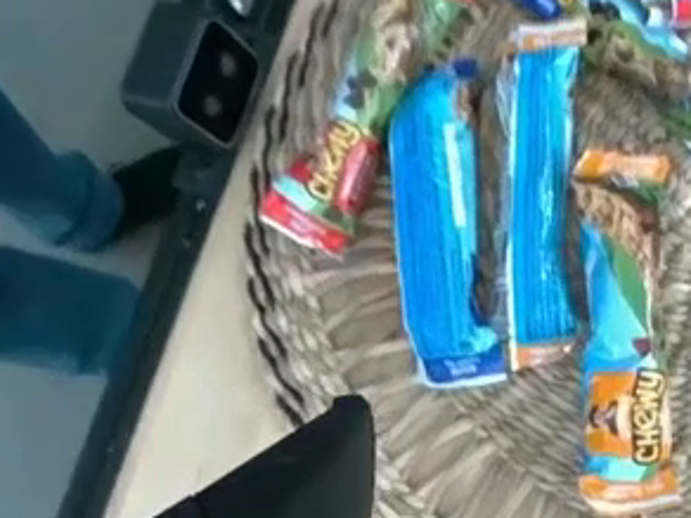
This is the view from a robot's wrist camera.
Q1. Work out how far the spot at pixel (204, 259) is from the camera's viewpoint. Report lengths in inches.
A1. The spot at pixel (204, 259) sits about 14 inches away.

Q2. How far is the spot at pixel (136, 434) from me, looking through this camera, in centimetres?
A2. 34 centimetres.

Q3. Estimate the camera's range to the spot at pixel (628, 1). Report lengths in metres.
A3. Estimated at 0.29 metres.

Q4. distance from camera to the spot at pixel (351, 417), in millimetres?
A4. It's 97 millimetres away.

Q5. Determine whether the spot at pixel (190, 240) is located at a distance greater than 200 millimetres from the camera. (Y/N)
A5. Y

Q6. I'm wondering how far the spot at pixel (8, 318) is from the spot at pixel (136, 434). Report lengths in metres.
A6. Best guess: 0.62 metres.

